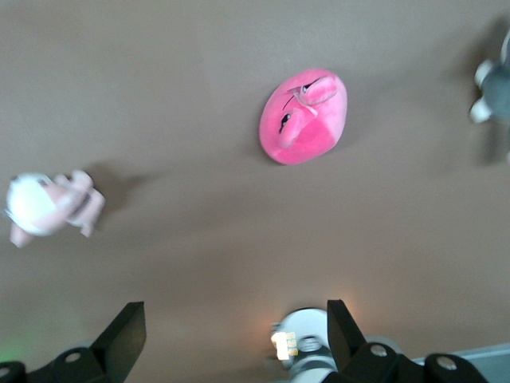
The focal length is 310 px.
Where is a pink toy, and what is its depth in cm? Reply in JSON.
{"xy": [304, 116], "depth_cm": 50.3}
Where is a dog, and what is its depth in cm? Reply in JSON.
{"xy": [49, 206], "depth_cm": 57.5}
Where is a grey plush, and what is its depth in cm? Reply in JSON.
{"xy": [496, 80], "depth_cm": 57.0}
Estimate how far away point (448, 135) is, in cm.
65.8
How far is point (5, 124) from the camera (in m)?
0.675
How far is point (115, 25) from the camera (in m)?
0.610
